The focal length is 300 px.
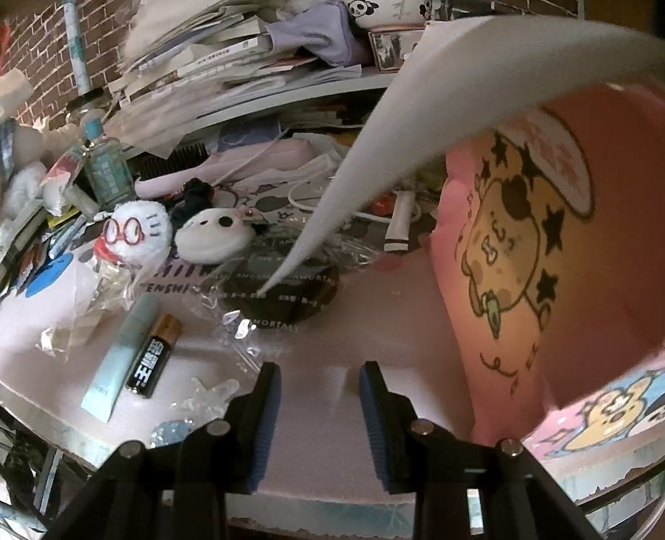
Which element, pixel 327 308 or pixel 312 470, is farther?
pixel 327 308

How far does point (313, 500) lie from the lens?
9.0cm

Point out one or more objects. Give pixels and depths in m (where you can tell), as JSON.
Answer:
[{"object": "water bottle", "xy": [102, 165]}, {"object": "panda bowl", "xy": [383, 4]}, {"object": "dark round disc", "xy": [292, 297], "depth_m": 0.144}, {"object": "pale blue tube", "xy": [122, 357], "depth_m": 0.130}, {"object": "panda pouch", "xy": [213, 235], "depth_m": 0.174}, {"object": "pink table mat", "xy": [321, 332], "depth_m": 0.148}]

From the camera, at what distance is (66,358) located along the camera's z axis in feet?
0.455

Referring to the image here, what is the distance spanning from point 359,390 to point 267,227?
12.5 centimetres

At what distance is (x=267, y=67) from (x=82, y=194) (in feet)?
0.826

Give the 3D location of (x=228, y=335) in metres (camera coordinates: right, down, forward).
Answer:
(-0.055, 0.034, 0.150)

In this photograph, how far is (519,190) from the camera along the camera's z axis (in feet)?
0.290

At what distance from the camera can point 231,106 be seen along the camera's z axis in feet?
0.887

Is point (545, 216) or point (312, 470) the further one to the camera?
point (312, 470)

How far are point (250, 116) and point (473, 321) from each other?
342 millimetres

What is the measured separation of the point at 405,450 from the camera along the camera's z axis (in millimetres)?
71

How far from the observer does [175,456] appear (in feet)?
0.209

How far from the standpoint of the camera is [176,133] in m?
0.275

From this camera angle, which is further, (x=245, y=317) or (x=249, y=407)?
(x=245, y=317)

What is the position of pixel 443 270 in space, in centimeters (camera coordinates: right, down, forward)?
(6.1, -0.1, 15.8)

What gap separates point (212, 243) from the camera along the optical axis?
0.174m

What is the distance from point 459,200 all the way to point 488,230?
0.154ft
